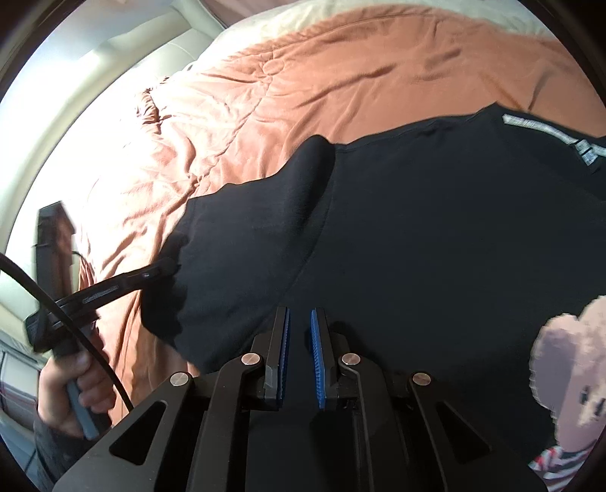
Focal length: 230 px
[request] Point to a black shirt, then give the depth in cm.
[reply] (x=435, y=227), 12.3 cm
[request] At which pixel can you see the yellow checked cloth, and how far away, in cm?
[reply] I can't spot any yellow checked cloth.
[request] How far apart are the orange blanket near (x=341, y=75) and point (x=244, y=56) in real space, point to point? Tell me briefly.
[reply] approx 27.9 cm
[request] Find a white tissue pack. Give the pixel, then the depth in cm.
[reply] I can't answer that: there isn't a white tissue pack in the photo.
